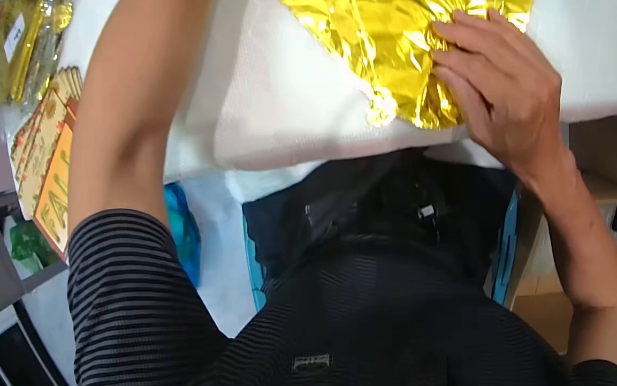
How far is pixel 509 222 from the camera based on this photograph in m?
0.565

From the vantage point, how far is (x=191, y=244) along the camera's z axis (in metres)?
0.997

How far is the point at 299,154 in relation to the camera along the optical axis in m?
0.296

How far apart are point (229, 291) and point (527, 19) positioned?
1.081 meters

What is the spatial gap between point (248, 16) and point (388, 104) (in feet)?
0.485

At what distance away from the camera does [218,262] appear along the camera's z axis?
3.411ft

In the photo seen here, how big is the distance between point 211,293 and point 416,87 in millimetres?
1023

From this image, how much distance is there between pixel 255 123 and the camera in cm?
28.5

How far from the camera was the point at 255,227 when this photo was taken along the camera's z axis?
0.542 metres

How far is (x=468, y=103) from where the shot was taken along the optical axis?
23.1cm

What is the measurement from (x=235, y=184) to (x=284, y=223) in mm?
103

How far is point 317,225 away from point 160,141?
0.277m

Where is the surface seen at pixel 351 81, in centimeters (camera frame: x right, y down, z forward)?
(3.5, -9.2, 26.0)

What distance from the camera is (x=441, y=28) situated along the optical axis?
0.231 m

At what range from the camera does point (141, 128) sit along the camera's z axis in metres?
0.192

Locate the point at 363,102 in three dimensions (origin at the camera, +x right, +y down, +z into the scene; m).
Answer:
(0.045, -0.075, 0.264)

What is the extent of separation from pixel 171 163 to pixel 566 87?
39.3 centimetres

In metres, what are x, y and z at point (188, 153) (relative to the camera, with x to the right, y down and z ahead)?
(-0.117, -0.037, 0.305)
